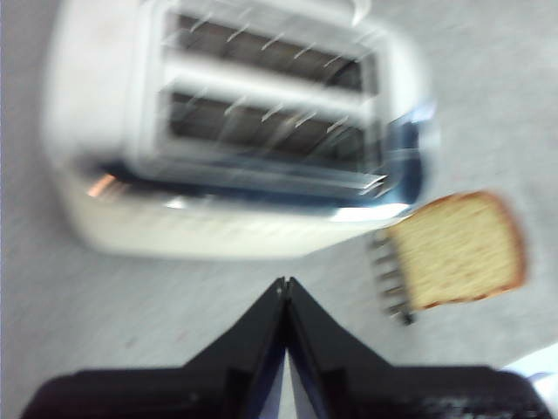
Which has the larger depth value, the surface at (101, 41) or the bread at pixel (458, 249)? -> bread at pixel (458, 249)
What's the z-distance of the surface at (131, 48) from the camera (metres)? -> 0.223
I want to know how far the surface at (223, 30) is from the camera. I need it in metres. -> 0.260
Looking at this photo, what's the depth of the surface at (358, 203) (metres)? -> 0.259
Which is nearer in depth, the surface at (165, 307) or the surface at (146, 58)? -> surface at (146, 58)
